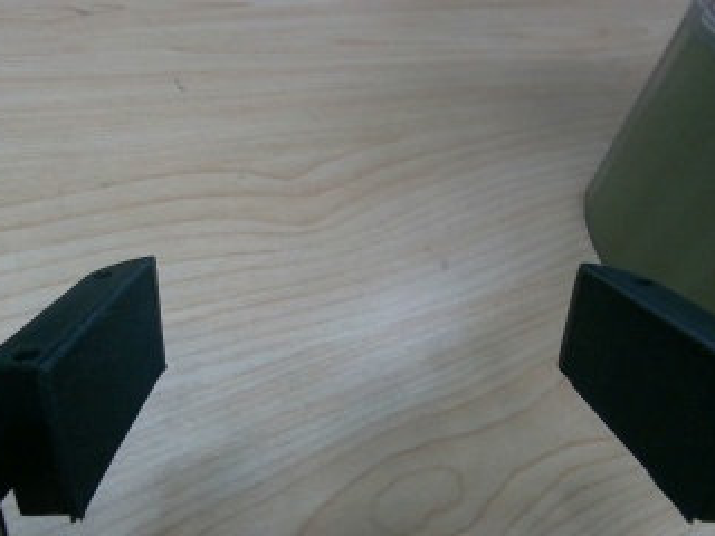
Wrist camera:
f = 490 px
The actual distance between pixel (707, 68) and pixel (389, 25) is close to 19 cm.
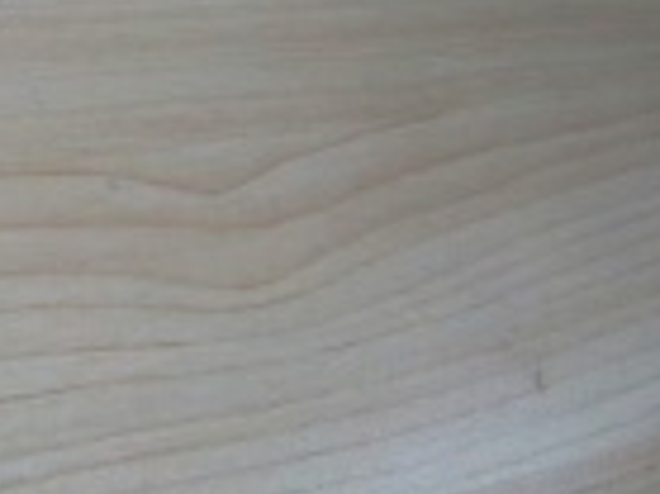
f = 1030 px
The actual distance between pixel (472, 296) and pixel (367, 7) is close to 10 cm.
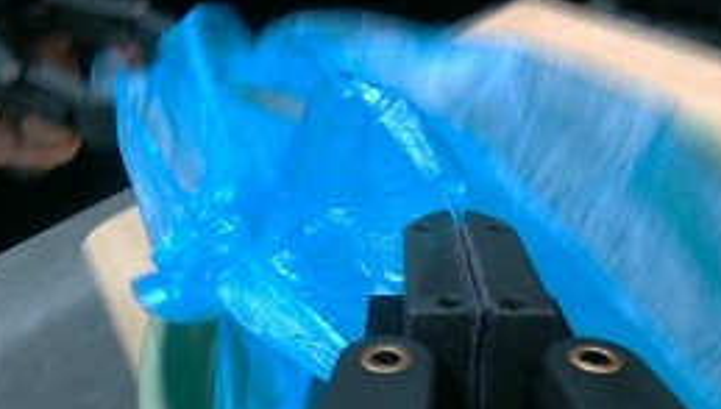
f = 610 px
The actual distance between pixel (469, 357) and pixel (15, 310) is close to 167 cm.
